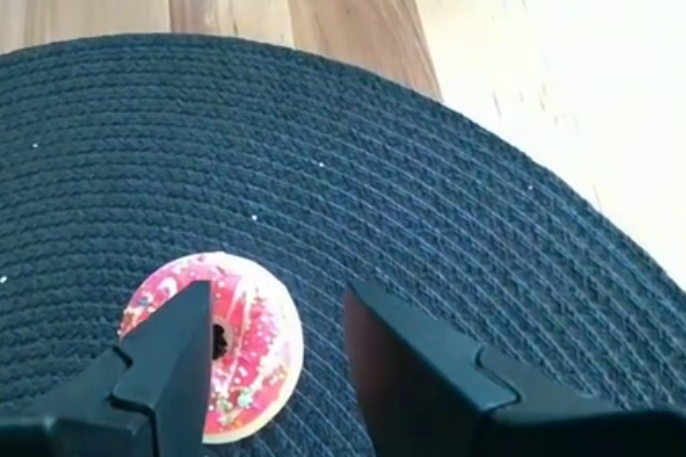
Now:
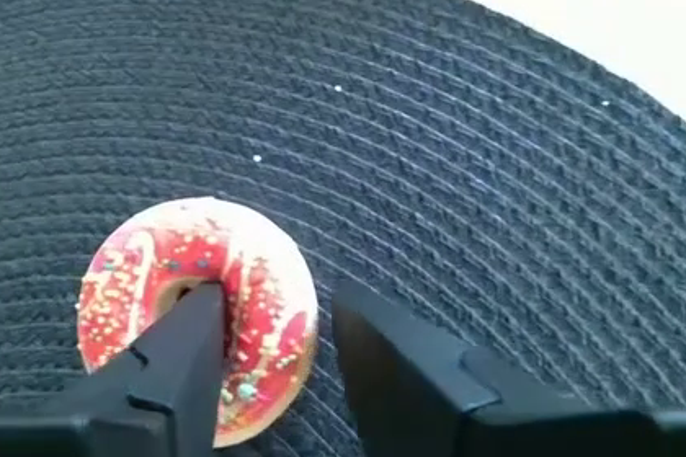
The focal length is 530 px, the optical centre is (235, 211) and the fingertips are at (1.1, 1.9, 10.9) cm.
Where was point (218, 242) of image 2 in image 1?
[226, 285]
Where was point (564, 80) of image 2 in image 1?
[500, 167]
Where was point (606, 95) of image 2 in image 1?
[531, 181]
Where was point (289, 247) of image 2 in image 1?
[281, 290]
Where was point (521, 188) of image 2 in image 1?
[460, 252]
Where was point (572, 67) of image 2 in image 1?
[506, 157]
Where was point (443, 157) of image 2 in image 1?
[400, 224]
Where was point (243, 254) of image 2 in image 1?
[246, 294]
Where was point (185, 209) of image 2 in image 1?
[202, 261]
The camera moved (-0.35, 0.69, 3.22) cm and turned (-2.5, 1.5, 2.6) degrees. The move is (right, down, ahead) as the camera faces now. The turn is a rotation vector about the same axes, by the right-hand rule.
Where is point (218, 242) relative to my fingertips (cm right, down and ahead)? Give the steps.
Same point in image 1: (226, 285)
Lens distortion: small
Without the rotation = (226, 285) rotated by (2.5, -1.5, -2.6) degrees = (215, 262)
Shift in y = 262 − 242 = 20 px
Pixels from centre = 262 − 211 = 51 px
Depth = (focal length × move down − pixels from centre × move ahead) / shift = (530 × 0.69 − 51 × 3.22) / 20 = (365.7 − 164.22) / 20 = 201.48 / 20 = 10.1 cm
Right of the camera = (x − centre x) × depth / focal length = (218 − 235) × 10.1 / 530 = -0.3 cm
Down from the camera = (y − centre y) × depth / focal length = (242 − 211) × 10.1 / 530 = 0.6 cm
From the fingertips = (right, down, depth) − fingertips = (-0.3, 0.6, 10.1) − (1.1, 1.9, 10.9) = (-1.4, -1.3, -0.8) cm
Between the fingers? maybe
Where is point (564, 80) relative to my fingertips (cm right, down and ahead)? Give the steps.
Same point in image 1: (500, 167)
Lens distortion: small
Without the rotation = (500, 167) rotated by (2.5, -1.5, -2.6) degrees = (481, 133)
Shift in x = 481 − 564 = -83 px
Pixels from centre = 481 − 235 = 246 px
Depth = (focal length × move right − pixels from centre × move ahead) / shift = (530 × (-0.35) − 246 × 3.22) / (-83) = (-185.5 − 792.12) / (-83) = -977.62 / (-83) = 11.8 cm
Right of the camera = (x − centre x) × depth / focal length = (564 − 235) × 11.8 / 530 = 7.3 cm
Down from the camera = (y − centre y) × depth / focal length = (80 − 211) × 11.8 / 530 = -2.9 cm
From the fingertips = (right, down, depth) − fingertips = (7.3, -2.9, 11.8) − (1.1, 1.9, 10.9) = (6.2, -4.8, 0.9) cm
Between the fingers? no
